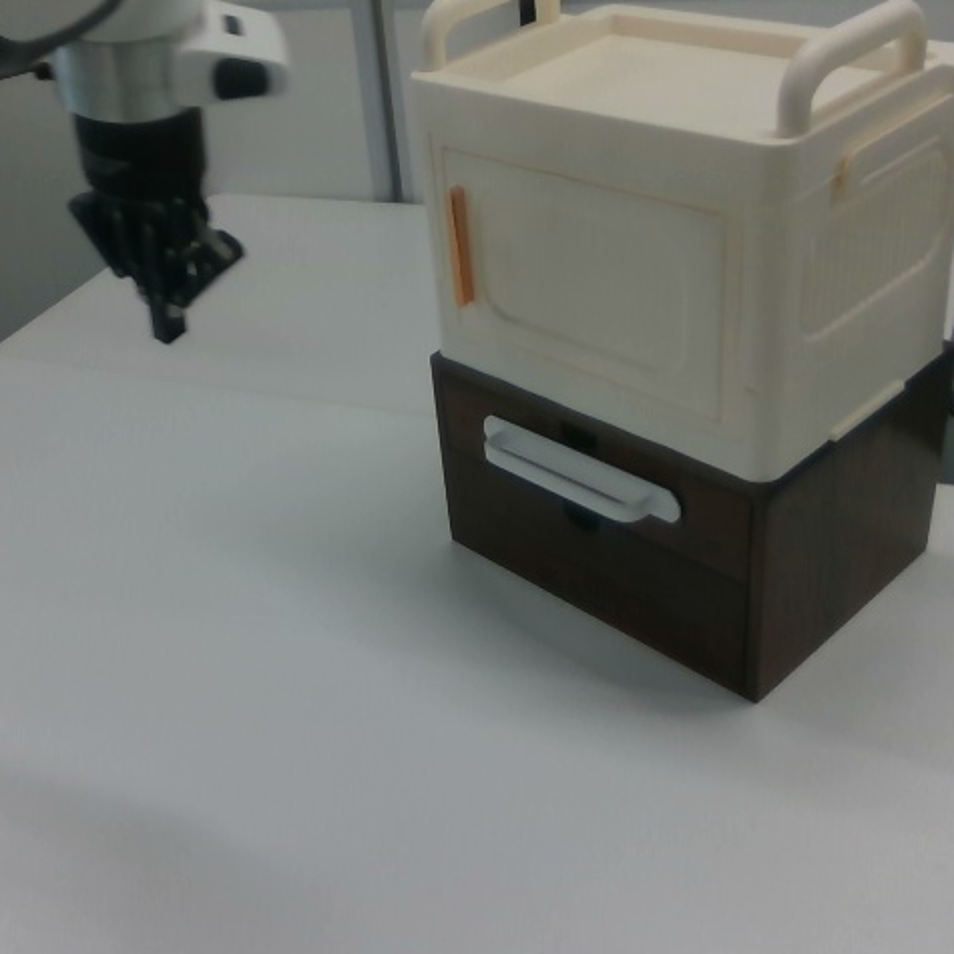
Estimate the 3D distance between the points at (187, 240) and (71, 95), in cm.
11.3
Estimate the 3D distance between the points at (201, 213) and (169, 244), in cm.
2.9
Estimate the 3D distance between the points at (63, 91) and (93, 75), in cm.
3.1
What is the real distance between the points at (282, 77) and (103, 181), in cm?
12.1
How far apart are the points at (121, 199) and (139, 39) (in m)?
0.103
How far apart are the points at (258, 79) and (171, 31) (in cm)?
5.5
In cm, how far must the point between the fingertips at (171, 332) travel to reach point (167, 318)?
2.3
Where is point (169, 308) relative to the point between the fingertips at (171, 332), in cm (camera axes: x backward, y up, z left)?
2.9, 1.3, -0.3
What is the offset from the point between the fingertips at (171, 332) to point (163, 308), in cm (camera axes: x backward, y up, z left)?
3.1, 1.2, 0.0
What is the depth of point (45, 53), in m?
0.589
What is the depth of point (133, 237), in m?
0.767
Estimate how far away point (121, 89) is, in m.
0.656
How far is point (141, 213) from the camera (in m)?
0.752
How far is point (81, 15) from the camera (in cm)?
58.4
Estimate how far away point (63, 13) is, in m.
0.576
